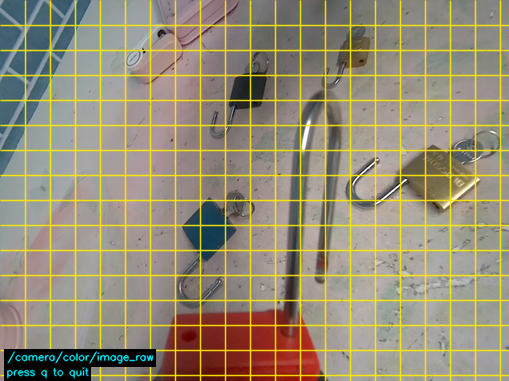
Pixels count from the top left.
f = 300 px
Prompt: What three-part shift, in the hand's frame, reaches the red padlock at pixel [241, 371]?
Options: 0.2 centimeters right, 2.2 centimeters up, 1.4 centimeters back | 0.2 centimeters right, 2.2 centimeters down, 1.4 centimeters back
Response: 0.2 centimeters right, 2.2 centimeters up, 1.4 centimeters back

